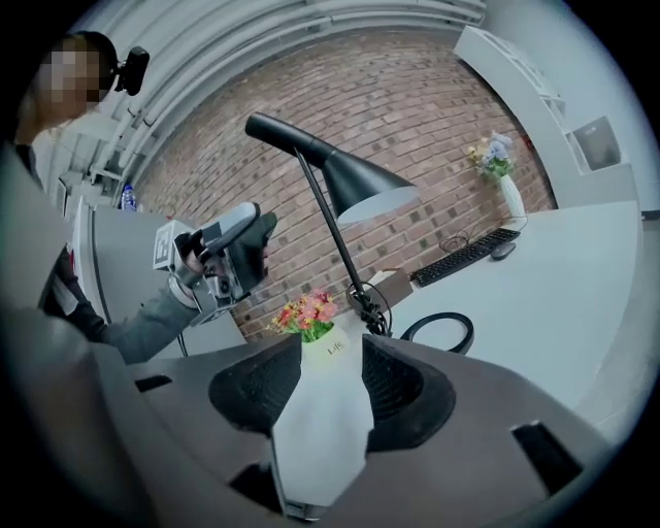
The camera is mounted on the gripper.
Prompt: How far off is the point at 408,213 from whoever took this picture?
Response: Approximately 60.1 cm.

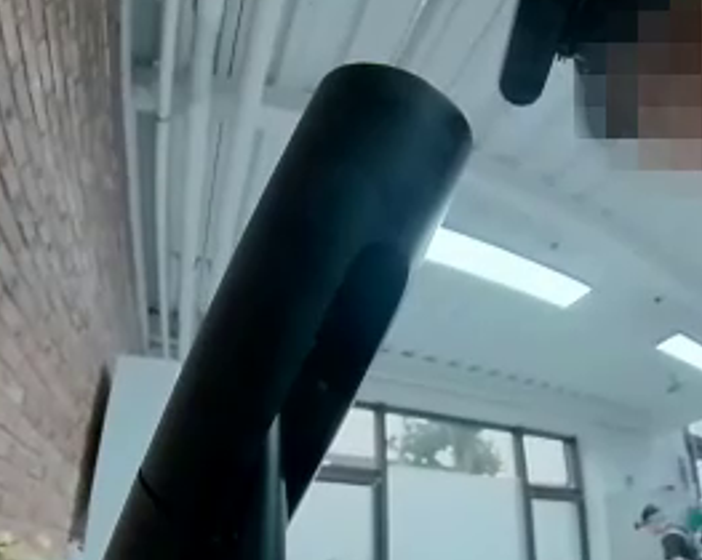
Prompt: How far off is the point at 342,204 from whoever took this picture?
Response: Approximately 11.3 cm.

